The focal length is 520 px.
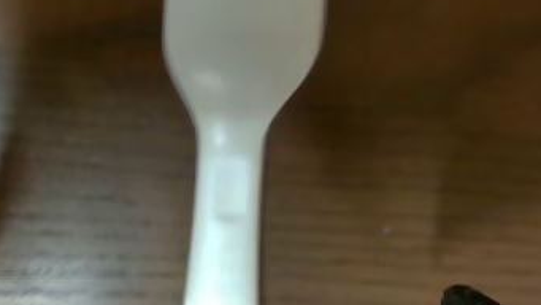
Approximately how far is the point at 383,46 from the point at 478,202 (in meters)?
0.040

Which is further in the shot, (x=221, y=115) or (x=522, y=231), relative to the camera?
(x=522, y=231)

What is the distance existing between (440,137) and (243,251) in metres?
0.045

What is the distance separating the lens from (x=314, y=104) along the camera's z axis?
10.1cm

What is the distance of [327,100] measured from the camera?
0.331 feet

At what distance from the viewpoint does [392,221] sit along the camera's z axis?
0.370ft

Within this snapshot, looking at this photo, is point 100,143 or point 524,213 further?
point 524,213

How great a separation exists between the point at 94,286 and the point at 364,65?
71mm

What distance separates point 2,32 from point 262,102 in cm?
4.9

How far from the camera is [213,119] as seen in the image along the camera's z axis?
0.319 feet

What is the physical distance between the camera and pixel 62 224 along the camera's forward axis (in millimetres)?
99

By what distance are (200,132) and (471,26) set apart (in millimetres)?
54

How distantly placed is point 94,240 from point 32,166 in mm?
20

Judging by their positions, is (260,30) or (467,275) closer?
(260,30)

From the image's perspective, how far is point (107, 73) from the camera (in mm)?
91

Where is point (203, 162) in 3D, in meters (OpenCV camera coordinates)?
(-0.013, 0.002, 0.100)

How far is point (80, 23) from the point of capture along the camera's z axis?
0.286ft

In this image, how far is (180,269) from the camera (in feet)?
0.353

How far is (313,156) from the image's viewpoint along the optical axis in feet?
0.342

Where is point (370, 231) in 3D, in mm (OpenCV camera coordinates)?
(20, 16, 113)

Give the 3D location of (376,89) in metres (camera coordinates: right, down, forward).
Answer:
(0.020, -0.012, 0.102)
